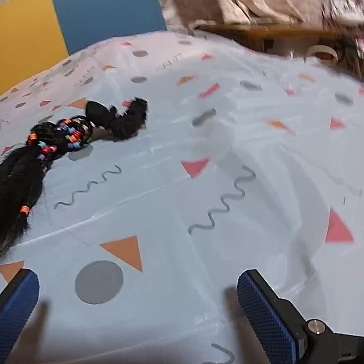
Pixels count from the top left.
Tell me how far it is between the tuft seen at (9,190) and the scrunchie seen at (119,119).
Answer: 13 centimetres
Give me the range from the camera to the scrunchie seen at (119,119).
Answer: 26 centimetres
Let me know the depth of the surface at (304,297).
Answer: 11 centimetres
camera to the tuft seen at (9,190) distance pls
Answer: 19 centimetres
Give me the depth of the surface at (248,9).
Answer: 90 centimetres
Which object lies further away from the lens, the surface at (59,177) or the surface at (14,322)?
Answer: the surface at (59,177)
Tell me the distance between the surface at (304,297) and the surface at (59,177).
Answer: 23 centimetres
